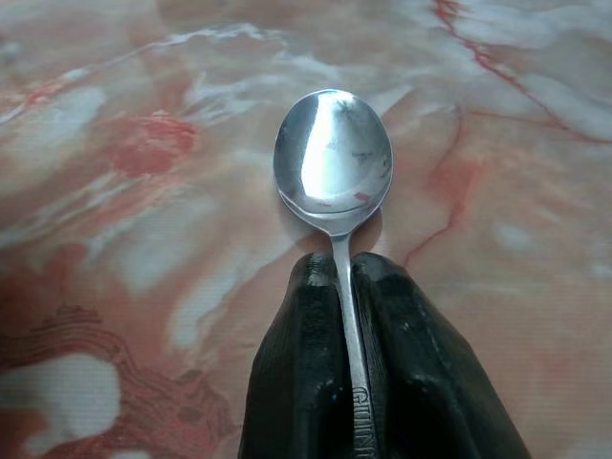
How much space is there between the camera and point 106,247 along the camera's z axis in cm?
12.8

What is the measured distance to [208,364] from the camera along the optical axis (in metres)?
0.10

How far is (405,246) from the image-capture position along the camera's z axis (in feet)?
0.40

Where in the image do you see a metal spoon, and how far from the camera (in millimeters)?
(334, 154), 128 millimeters

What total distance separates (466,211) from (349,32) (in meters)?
0.14

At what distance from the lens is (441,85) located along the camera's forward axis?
18.0 cm

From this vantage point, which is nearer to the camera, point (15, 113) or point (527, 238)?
point (527, 238)

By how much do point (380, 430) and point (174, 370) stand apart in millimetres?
58

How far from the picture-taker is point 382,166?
130 mm

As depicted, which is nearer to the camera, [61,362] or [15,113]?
[61,362]

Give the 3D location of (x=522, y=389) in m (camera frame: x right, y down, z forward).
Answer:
(0.053, 0.040, 0.094)

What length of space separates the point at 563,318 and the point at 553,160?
0.224 feet

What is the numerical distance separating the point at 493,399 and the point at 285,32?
21.4 centimetres

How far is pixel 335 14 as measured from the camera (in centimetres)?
23.2

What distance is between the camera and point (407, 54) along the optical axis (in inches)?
7.81

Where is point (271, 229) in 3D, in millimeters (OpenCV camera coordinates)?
(-12, 1, 128)

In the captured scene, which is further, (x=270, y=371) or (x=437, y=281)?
(x=437, y=281)

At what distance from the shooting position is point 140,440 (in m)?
0.09
